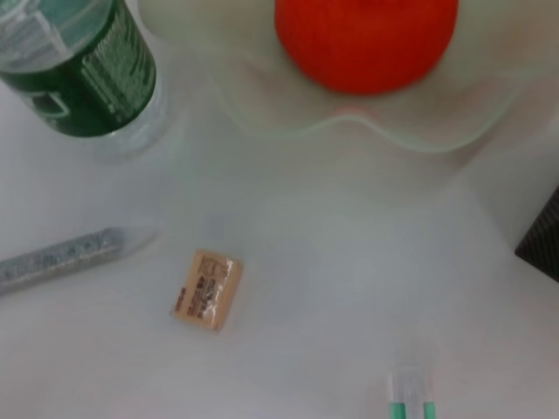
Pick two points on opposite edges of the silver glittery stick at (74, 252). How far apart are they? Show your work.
Physical size ~ 1.6 cm
Edge pixels: (71, 239), (80, 271)
Size in pixels = sqrt((80 - 71)**2 + (271 - 239)**2) = 33 px
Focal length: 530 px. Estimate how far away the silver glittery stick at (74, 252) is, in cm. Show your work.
Depth = focal length * physical size / size in pixels = 530 * 1.6 / 33 = 25.7 cm
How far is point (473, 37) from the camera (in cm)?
27.0
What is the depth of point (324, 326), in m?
0.237
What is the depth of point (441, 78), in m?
0.267
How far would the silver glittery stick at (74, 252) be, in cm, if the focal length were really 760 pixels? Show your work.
Depth = focal length * physical size / size in pixels = 760 * 1.6 / 33 = 36.8 cm
